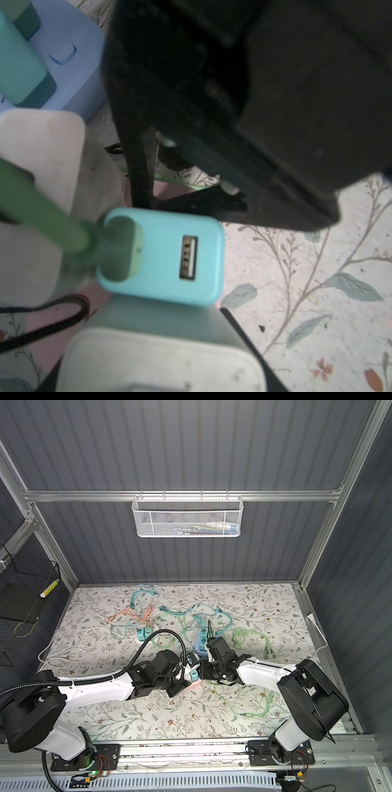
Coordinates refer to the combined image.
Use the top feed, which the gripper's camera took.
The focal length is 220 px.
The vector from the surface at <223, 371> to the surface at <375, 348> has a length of 13.9 cm.
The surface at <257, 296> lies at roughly 14.2 cm from the camera.
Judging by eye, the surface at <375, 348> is 14.2 cm from the camera.
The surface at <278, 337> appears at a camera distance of 13.8 cm.
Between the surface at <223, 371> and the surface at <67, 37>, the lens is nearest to the surface at <223, 371>.
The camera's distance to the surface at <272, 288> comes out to 14.3 cm.
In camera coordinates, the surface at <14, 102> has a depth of 10.5 cm.
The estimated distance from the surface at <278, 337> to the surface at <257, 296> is 2.3 cm.
